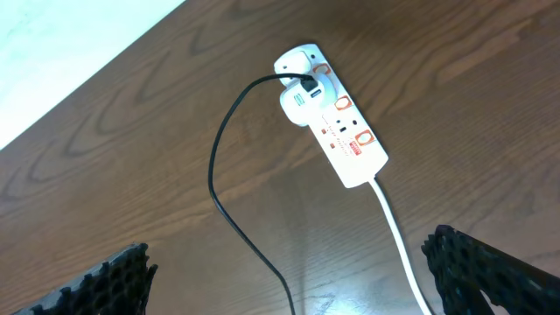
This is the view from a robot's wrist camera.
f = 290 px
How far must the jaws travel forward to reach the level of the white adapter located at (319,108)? 27.3 cm
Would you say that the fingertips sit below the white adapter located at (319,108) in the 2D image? yes
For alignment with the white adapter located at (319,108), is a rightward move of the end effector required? yes
